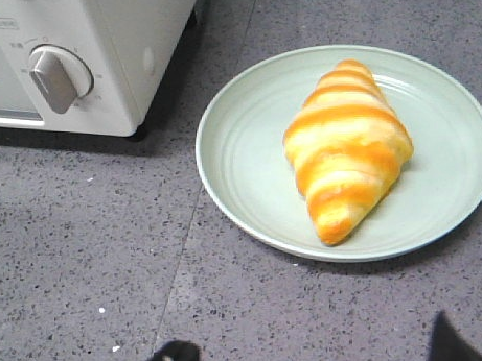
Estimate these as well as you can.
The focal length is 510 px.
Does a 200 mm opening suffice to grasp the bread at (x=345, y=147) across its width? Yes.
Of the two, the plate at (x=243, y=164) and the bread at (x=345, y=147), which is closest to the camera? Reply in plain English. the bread
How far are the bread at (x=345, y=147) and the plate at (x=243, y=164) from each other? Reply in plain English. Approximately 83 mm.
